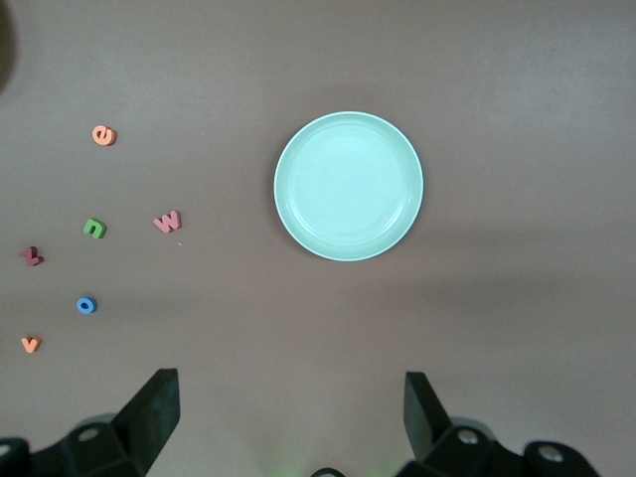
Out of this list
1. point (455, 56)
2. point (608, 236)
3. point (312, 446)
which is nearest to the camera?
point (455, 56)

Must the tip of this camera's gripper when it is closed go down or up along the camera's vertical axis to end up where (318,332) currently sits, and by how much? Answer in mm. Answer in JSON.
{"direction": "down", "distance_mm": 80}

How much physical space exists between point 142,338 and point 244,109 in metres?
0.375

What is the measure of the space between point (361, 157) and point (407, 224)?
0.363 feet

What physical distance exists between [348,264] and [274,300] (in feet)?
0.399

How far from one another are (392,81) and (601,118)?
289 mm

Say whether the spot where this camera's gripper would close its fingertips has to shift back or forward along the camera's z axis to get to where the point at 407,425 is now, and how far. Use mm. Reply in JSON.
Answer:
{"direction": "back", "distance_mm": 23}

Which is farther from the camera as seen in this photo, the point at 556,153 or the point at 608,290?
the point at 608,290

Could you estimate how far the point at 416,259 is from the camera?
557 mm

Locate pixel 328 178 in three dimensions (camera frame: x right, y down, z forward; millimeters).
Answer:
(11, -84, 527)

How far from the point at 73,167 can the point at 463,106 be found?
53.9cm

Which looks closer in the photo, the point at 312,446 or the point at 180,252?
the point at 180,252

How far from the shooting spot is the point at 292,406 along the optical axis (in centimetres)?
61.3

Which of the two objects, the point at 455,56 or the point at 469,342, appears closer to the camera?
the point at 455,56

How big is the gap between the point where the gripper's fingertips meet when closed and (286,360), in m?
0.451

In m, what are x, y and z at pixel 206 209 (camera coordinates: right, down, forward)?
(-0.161, -0.043, 0.541)

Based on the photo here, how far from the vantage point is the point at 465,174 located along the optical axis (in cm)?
53.0

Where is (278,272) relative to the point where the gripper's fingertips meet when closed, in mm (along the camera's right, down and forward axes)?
(-50, -12, 399)

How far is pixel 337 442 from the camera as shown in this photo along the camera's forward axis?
24.70 inches

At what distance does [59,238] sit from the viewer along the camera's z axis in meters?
0.551

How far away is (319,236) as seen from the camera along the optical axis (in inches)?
21.38

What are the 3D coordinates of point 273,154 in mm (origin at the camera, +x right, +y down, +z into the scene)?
(-64, -117, 524)

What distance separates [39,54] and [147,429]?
0.569 metres

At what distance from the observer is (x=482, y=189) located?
0.534 m

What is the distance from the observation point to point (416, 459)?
0.132 metres

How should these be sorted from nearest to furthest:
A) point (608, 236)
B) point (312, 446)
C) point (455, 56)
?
point (455, 56) → point (608, 236) → point (312, 446)

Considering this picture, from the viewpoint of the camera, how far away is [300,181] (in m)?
0.527
